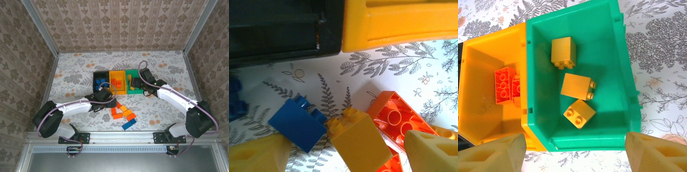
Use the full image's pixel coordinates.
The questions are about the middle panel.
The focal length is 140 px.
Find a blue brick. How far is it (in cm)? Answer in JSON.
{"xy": [297, 123], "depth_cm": 8.6}
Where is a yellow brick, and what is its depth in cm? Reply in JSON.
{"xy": [357, 141], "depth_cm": 9.5}
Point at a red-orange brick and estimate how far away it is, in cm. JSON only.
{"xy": [401, 122], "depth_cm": 11.9}
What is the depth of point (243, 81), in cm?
10.6
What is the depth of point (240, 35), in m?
0.070
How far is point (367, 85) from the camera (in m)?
0.131
